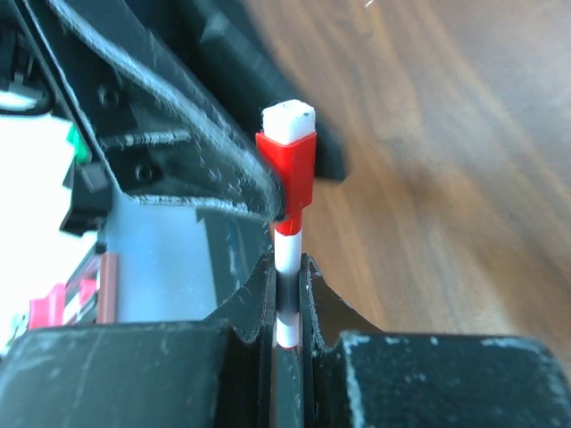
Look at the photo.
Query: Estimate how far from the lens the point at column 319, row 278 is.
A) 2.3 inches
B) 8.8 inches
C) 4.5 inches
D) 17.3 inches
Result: C
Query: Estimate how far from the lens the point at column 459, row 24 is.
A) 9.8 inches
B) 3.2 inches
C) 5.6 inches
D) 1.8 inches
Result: A
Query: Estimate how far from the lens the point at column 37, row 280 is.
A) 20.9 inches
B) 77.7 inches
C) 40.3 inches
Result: C
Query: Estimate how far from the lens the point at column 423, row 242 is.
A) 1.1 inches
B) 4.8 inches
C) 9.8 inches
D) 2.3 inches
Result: C
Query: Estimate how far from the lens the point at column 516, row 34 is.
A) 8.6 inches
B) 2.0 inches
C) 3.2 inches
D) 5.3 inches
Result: A
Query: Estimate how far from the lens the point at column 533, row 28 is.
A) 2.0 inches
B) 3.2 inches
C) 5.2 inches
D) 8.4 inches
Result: D
